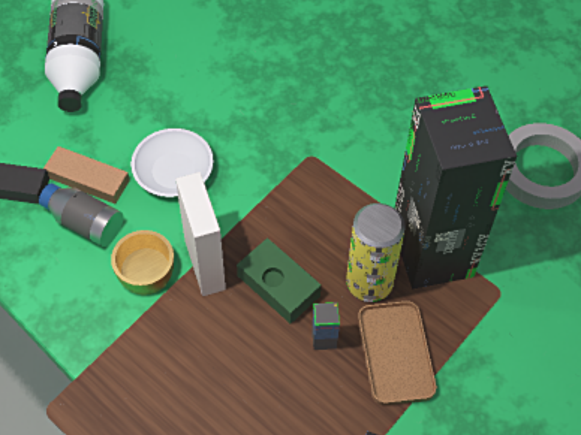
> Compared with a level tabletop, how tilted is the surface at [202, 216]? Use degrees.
0 degrees
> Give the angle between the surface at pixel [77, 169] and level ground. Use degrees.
0 degrees
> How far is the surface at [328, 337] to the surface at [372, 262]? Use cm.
9.6 cm
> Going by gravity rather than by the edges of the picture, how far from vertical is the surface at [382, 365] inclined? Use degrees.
90 degrees
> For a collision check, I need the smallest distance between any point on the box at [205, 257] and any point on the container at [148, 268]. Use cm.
1.9 cm
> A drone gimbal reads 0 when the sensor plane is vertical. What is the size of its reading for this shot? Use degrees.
60 degrees
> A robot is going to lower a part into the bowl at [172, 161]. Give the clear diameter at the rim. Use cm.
9.1 cm
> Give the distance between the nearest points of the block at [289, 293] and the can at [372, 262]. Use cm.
3.2 cm
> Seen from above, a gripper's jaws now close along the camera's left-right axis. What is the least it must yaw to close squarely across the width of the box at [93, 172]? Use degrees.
68 degrees
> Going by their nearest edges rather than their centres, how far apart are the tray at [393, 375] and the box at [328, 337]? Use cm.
2.7 cm
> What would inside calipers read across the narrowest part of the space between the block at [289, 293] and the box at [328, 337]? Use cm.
2.1 cm
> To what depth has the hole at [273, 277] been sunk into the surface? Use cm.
0.9 cm
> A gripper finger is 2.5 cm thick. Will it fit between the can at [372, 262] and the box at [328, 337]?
yes
